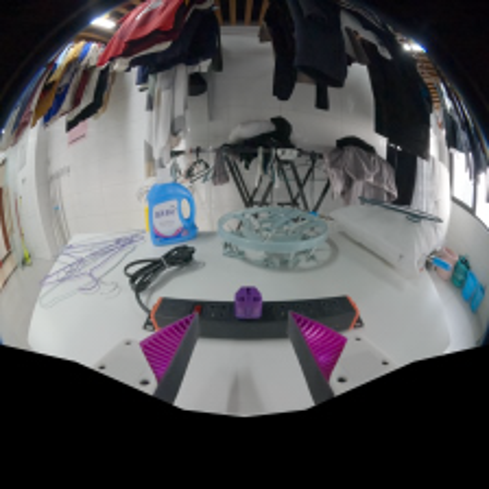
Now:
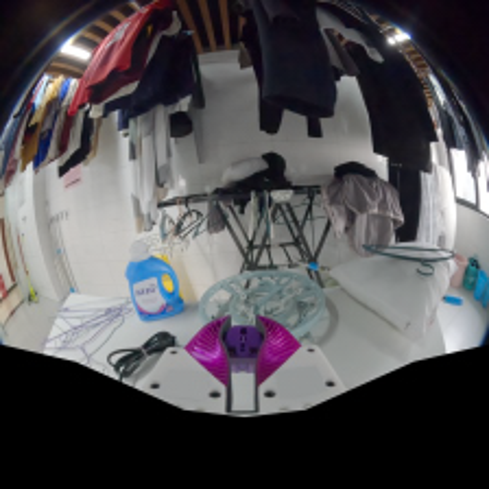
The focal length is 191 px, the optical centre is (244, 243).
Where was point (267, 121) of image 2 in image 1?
[280, 88]
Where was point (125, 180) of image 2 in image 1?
[132, 134]
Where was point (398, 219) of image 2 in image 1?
[392, 193]
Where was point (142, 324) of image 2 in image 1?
[156, 247]
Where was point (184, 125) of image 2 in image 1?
[199, 85]
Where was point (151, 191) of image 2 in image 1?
[166, 138]
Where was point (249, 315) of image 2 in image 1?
[263, 234]
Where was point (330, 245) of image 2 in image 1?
[325, 211]
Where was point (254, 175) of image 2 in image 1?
[261, 136]
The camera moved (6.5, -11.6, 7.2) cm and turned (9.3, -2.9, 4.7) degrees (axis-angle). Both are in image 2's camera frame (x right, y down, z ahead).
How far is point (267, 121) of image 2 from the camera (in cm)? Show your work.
Match in image 1: (280, 88)
Lens distortion: too large to triangulate
Depth by eye ≈ 86.1 cm
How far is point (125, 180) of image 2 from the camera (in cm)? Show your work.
Match in image 1: (132, 134)
Lens distortion: too large to triangulate
Depth by eye ≈ 145.0 cm
